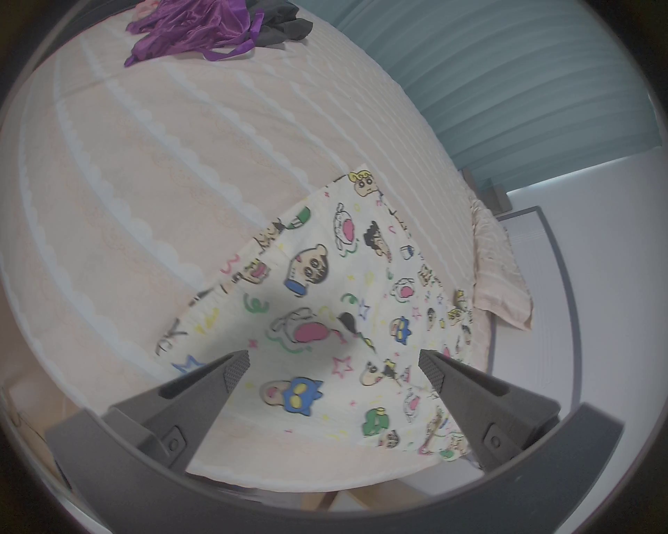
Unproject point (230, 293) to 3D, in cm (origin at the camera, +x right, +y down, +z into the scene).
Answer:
(-7.8, 2.0, 12.6)

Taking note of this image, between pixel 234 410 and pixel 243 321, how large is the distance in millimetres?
76

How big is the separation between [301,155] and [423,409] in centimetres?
44.4

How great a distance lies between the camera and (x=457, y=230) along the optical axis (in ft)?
1.783

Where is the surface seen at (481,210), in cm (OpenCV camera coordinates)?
(79.3, -30.5, 76.5)

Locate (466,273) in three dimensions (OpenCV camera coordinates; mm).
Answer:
(440, 21, 512)

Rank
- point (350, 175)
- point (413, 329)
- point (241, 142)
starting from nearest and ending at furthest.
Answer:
point (241, 142), point (350, 175), point (413, 329)

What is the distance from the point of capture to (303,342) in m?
0.154

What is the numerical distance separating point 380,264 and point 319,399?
18.2 cm

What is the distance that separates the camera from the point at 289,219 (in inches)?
6.94

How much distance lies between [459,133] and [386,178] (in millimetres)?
1312

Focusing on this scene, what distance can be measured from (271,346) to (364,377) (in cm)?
11.8

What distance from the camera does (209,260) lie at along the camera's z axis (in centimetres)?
13.0

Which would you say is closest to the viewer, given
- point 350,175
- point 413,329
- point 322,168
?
point 322,168

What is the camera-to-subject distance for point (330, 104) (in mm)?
266

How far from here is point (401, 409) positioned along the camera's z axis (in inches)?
8.43

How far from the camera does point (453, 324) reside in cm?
36.6

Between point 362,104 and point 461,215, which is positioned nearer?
point 362,104

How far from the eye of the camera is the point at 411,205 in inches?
13.87

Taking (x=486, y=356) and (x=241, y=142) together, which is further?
(x=486, y=356)

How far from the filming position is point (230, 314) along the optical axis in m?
0.122

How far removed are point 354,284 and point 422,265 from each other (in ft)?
0.598

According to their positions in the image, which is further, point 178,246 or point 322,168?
point 322,168
